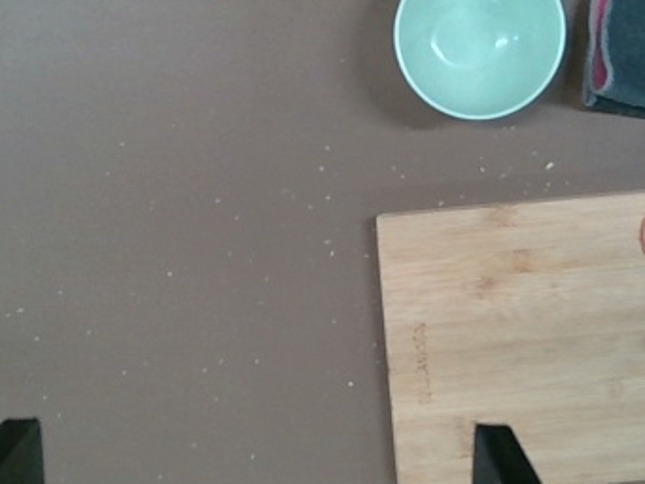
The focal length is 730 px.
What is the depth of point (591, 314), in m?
0.576
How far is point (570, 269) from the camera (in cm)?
57.2
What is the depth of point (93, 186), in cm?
58.3
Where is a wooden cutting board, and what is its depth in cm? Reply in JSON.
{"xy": [528, 312], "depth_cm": 57.6}
